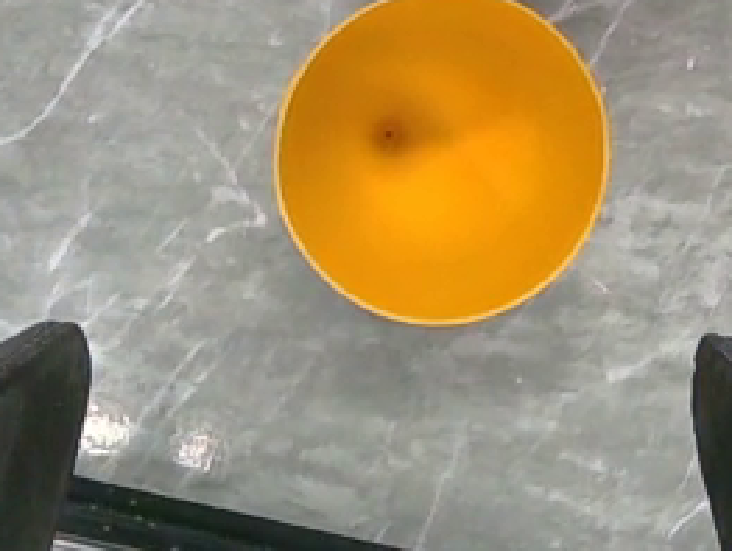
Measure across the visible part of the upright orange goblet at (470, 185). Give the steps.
Actual size ≈ 8.2 cm
Edges: (324, 39), (557, 272)
Size in the image = sqrt((557 - 324)^2 + (272 - 39)^2) = 330 px
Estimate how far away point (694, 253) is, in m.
0.454
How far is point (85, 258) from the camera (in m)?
0.423
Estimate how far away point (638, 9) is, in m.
0.439
